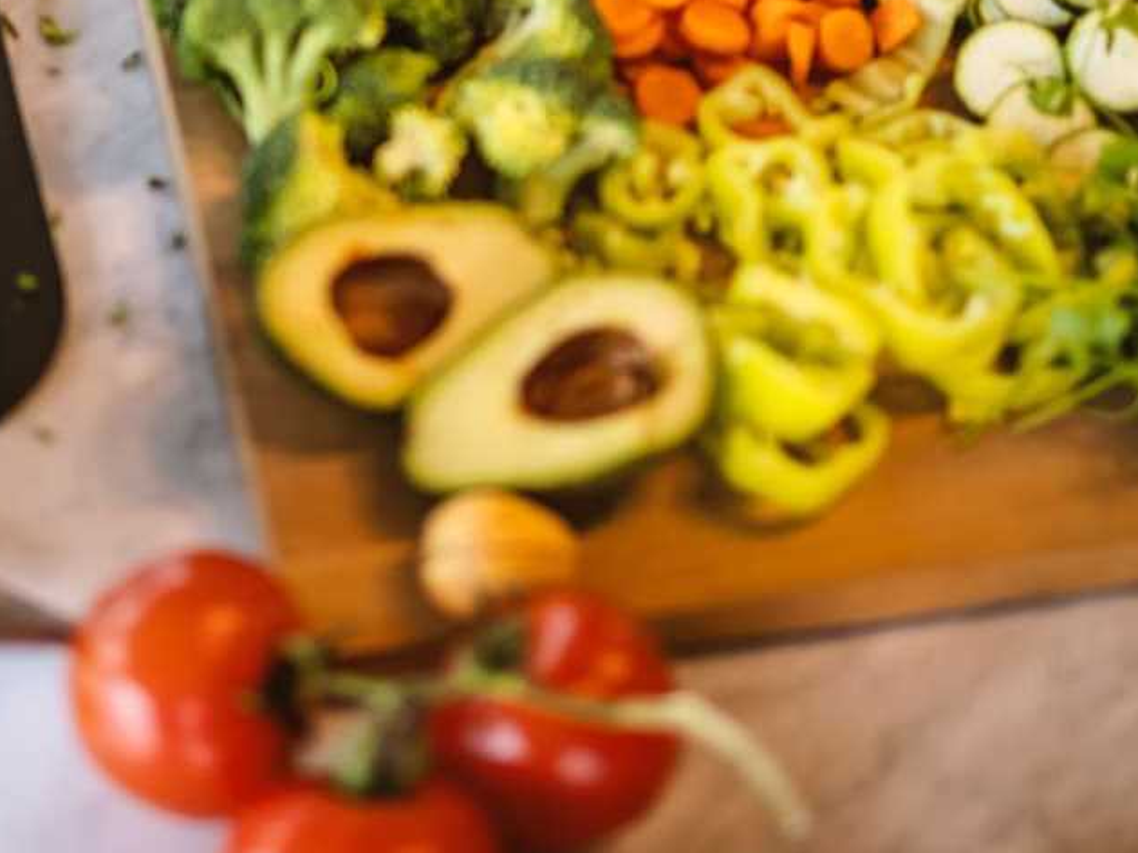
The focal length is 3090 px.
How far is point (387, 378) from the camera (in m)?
0.97
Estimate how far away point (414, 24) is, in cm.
107.4
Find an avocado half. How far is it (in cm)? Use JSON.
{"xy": [568, 391], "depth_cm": 95.7}
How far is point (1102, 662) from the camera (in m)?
0.99
